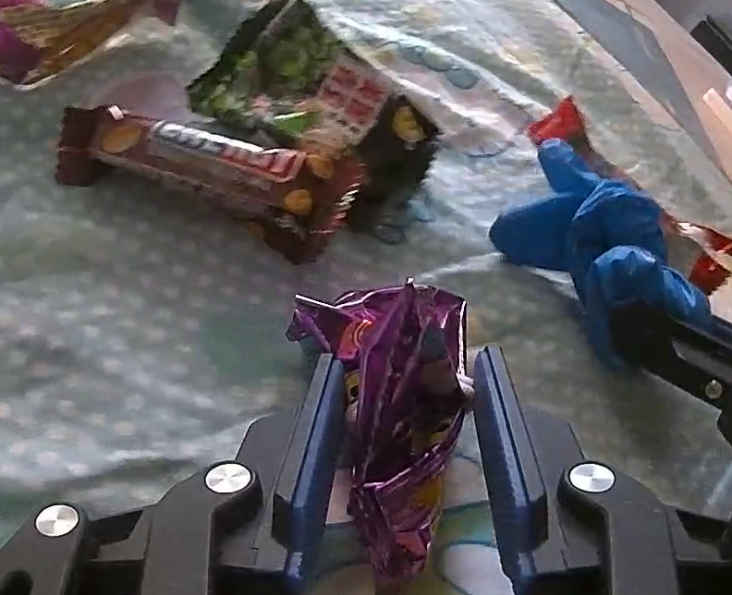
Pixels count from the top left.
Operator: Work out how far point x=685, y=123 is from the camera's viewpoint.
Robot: Approximately 771 millimetres.
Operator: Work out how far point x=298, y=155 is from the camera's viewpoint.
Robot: Approximately 149 millimetres.
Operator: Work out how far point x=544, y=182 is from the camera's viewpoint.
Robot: Approximately 226 millimetres.
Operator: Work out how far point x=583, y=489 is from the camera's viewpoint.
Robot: Approximately 75 millimetres.
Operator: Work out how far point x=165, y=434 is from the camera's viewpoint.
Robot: Approximately 114 millimetres.
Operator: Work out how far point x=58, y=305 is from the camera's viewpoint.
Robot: Approximately 118 millimetres.
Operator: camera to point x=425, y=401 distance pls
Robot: The depth is 120 millimetres.
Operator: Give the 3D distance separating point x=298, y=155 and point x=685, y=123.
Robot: They're about 846 millimetres apart.
